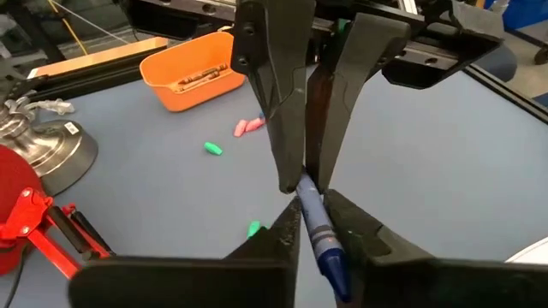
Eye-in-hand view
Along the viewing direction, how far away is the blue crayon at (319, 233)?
8.2 cm
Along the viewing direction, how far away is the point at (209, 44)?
48.2 cm
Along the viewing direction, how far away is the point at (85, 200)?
34.3 cm
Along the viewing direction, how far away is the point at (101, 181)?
36.0 cm
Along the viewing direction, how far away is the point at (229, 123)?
40.5 cm
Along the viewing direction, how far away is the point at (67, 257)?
24.0 cm
